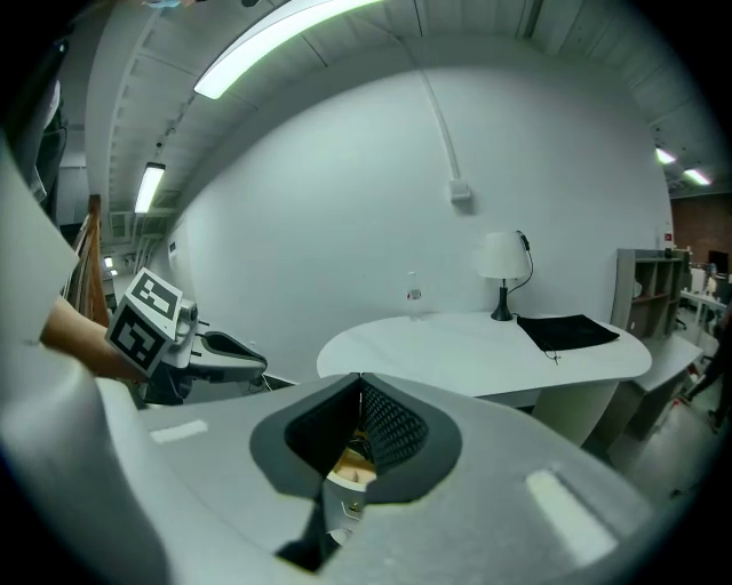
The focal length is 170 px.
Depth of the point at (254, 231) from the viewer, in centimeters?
Around 116.1 centimeters
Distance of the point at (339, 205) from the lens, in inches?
Around 35.7 inches
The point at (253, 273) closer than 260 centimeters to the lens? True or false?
True
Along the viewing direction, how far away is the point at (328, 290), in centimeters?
Around 103.6 centimeters
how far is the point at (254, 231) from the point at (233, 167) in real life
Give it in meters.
Around 0.732 meters
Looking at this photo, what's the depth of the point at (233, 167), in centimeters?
Around 113.5 centimeters
